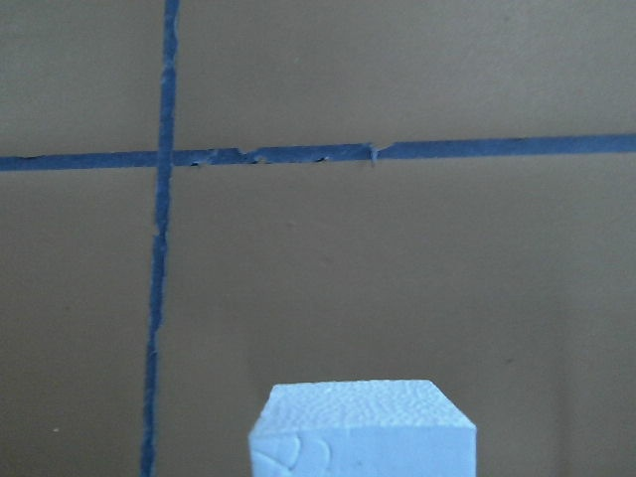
Input: I want to know how far the spot at pixel (271, 225) is from the camera.
Output: 26.6 cm
Input: I want to know how far the spot at pixel (410, 435) is from the camera.
Output: 9.0 cm
Input: I want to know how far the spot at pixel (512, 364) is from the camera.
Output: 23.5 cm
Input: I want to know how far the spot at pixel (190, 442) is from the camera.
Output: 25.8 cm
Input: I want to know how far the spot at pixel (317, 74) is from the camera.
Output: 27.3 cm
Input: I want to know how far the spot at pixel (217, 172) is from the camera.
Output: 27.6 cm
Input: The spot at pixel (87, 416) is how far from the camera?
Output: 27.1 cm
